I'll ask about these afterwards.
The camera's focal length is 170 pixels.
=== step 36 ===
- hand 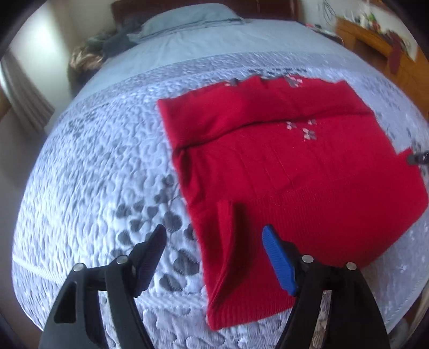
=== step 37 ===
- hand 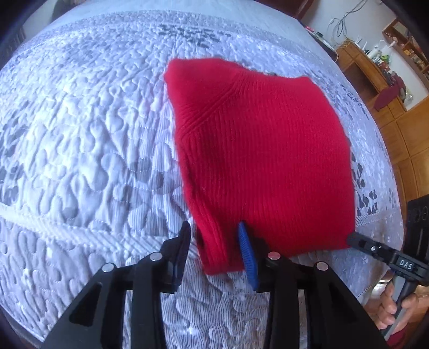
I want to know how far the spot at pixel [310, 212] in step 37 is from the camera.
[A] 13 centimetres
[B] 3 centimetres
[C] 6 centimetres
A
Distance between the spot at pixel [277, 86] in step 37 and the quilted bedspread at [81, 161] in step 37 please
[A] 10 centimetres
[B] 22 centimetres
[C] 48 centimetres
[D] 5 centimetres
B
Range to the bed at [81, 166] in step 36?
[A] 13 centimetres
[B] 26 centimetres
B
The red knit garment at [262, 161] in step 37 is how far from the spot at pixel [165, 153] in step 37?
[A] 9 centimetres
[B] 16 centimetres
A
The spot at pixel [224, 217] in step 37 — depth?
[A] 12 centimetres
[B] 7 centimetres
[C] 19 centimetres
A
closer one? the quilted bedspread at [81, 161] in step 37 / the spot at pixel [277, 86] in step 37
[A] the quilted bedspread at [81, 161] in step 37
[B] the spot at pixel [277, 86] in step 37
A
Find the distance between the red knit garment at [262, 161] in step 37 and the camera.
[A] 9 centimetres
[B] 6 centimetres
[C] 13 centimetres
C
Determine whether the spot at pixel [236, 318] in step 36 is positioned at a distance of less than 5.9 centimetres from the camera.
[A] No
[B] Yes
A
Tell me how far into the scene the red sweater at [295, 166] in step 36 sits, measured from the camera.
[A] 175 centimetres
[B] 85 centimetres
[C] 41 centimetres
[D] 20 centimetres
D
